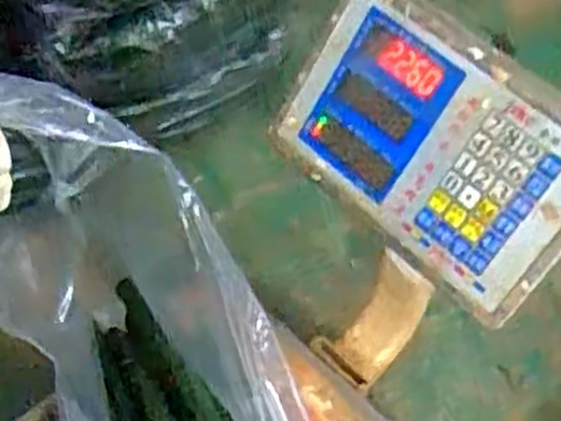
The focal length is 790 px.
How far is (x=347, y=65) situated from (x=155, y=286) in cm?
28.6

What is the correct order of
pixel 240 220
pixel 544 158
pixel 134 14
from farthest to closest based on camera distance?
pixel 240 220 → pixel 134 14 → pixel 544 158

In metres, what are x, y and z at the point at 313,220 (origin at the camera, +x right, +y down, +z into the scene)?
(0.040, 0.013, 0.952)

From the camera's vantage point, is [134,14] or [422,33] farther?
[134,14]

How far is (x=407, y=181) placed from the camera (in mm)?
579

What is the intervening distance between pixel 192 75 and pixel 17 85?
479mm

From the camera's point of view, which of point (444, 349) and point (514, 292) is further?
point (444, 349)

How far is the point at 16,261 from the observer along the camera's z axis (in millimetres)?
544

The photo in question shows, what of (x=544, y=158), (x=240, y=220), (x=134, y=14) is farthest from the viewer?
(x=240, y=220)

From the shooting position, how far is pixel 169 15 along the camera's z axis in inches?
33.53

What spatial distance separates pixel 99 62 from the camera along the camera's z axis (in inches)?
34.10

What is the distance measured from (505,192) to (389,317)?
27.5cm

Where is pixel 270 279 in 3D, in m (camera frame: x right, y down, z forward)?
(-0.011, 0.081, 0.919)

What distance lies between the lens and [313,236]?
0.94 m

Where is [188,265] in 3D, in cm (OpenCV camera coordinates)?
(-8.5, 5.2, 73.9)

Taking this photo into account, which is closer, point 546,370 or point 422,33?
point 422,33

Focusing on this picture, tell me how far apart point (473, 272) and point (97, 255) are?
0.33m

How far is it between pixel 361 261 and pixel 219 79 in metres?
0.27

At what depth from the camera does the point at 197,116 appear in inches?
39.32

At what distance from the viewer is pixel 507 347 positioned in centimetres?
87.9

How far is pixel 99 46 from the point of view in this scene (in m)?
0.85

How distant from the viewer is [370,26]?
589mm

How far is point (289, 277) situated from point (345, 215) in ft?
0.33
